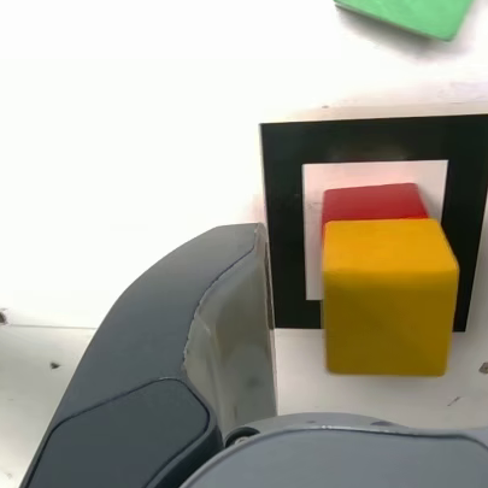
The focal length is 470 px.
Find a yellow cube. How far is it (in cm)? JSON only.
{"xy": [387, 295], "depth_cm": 14.6}
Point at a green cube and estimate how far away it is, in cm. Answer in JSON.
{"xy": [407, 3], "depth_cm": 14.0}
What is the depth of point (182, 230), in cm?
23.2
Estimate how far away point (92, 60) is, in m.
0.200
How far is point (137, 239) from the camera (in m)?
0.238
